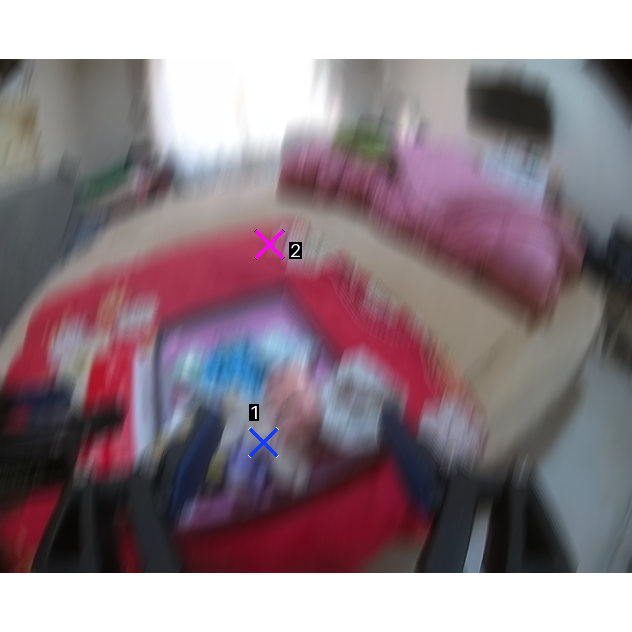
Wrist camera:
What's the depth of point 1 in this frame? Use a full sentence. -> The picture puts point 1 at a depth of 7.9 inches.
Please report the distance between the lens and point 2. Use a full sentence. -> Point 2 has a depth from the camera of 25.2 inches.
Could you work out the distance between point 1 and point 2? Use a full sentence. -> From point 1 to point 2 it is 20.9 inches.
